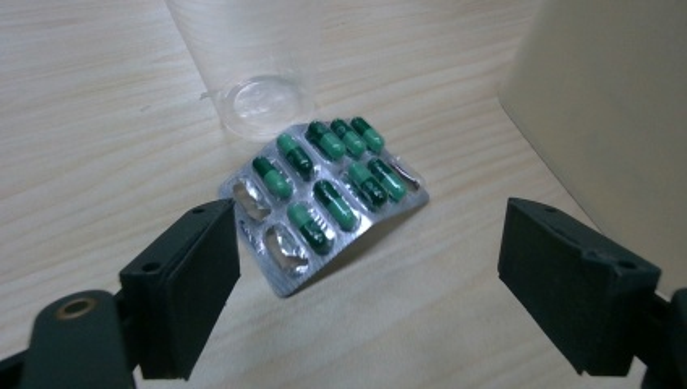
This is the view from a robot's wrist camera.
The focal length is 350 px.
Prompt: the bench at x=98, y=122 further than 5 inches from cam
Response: yes

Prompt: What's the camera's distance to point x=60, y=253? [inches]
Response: 5.3 inches

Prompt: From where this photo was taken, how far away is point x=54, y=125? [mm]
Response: 169 millimeters

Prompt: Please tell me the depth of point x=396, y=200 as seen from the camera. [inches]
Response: 5.6 inches

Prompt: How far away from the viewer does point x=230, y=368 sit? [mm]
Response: 119 millimeters

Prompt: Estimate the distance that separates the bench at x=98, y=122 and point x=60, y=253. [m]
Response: 0.069 meters

